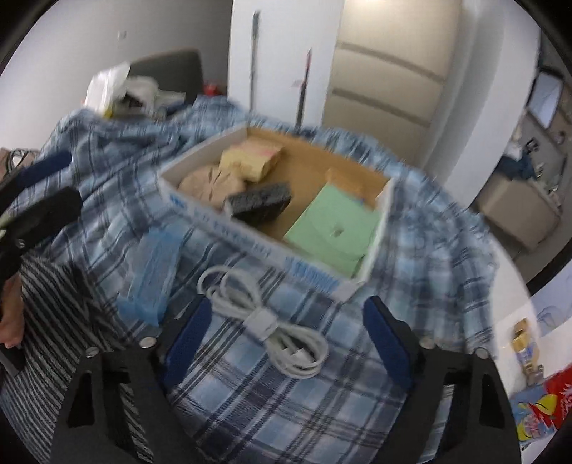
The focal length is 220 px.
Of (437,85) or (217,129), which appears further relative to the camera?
(437,85)

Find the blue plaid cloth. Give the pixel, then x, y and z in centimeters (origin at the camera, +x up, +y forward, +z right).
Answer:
[286, 410], at (-13.1, 12.9, 0.1)

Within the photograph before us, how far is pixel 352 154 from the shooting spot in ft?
1.143

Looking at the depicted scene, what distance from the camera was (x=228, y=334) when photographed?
0.163 m

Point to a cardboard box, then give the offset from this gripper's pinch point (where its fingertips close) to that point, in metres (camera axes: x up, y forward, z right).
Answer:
(250, 236), offset (0.039, 0.058, -0.031)

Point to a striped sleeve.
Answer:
[54, 303]

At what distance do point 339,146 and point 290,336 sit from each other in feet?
1.028

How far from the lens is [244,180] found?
0.915 feet

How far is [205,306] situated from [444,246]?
0.294 m

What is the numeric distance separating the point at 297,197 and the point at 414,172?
206 millimetres

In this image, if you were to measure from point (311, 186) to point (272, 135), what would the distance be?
109 millimetres

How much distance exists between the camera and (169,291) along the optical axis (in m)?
0.168

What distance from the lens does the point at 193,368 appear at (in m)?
0.140

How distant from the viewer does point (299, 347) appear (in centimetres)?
16.0

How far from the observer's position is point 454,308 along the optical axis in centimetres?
19.6

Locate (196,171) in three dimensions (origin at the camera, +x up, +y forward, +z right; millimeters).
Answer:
(87, 258, -115)

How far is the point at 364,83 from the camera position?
2.564 feet

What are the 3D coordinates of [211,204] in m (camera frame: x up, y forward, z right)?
(0.037, 0.229, -0.080)

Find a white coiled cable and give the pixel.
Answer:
(265,321)

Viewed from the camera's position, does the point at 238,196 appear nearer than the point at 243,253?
Yes

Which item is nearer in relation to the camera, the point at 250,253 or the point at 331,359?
the point at 331,359
